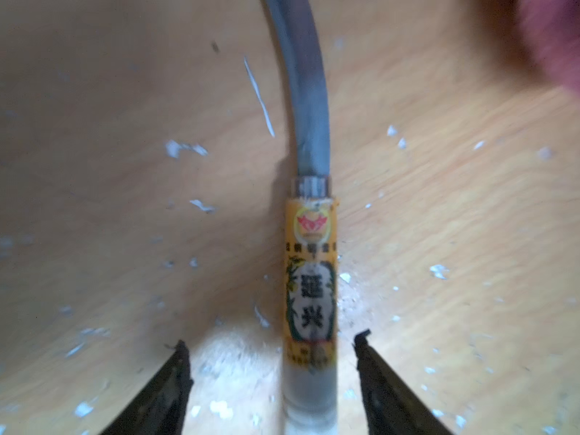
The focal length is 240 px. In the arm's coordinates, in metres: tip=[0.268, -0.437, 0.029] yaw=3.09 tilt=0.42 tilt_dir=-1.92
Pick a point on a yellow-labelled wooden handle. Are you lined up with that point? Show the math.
Yellow-labelled wooden handle: at (310, 275)
Where the gripper would land: (265, 334)
Gap right in the image ≈ 0.014 m
Gap up in the image ≈ 0.031 m
Image right, in the arm's axes = (cos(yaw), sin(yaw)) = (cos(3.09), sin(3.09)) = (-0.999, 0.052)
Image up, in the arm's axes = (-sin(yaw), cos(yaw)) = (-0.052, -0.999)
Move = gap right × image right + gap up × image up = 0.014 × (-0.999, 0.052) + 0.031 × (-0.052, -0.999) = (-0.016, -0.030) m
New position = tip + move = (0.268, -0.437) + (-0.016, -0.030) = (0.252, -0.467) m
Length of the move = √((-0.016)² + (-0.030)²) = 0.034 m
Lined up (within 0.02 m)? 0.034 ≥ 0.02, so no
